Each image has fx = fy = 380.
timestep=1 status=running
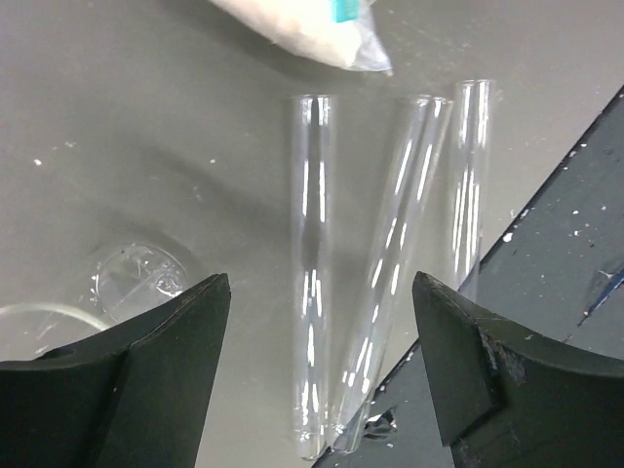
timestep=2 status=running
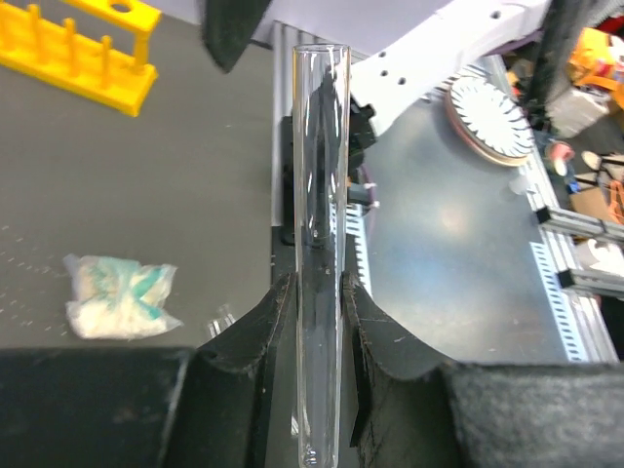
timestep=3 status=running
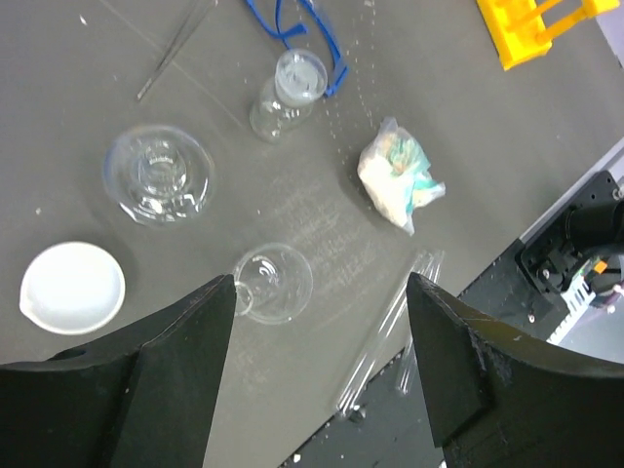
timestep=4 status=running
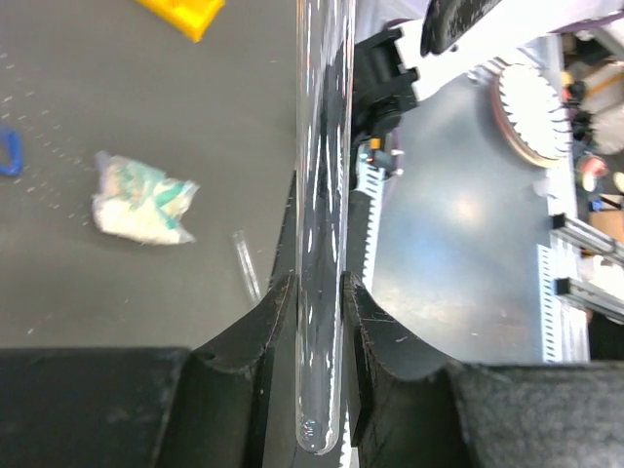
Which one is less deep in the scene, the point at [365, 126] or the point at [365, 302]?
point at [365, 302]
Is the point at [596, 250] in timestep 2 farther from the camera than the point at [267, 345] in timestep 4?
Yep.
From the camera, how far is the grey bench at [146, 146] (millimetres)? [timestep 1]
161
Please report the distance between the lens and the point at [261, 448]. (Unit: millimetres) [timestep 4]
63
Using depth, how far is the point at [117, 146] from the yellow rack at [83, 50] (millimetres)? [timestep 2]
124
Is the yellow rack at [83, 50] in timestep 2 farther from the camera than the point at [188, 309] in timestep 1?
Yep.
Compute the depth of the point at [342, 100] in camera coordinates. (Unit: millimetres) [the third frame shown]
383
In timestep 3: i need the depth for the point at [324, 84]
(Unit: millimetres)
282
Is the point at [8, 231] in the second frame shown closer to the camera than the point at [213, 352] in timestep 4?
Nope.
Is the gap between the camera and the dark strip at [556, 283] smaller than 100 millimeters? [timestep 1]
Nope.
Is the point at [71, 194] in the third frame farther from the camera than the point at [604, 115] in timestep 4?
Nope.
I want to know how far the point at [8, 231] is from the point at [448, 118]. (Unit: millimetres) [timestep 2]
694
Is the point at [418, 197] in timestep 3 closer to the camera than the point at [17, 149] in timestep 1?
Nope.
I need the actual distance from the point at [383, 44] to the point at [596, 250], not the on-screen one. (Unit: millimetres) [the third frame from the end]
562
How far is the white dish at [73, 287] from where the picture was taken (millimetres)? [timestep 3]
276
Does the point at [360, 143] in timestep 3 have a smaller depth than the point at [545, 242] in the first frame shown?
Nope.
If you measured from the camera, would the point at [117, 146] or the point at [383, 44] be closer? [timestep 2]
point at [117, 146]
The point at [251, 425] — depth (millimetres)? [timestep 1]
204
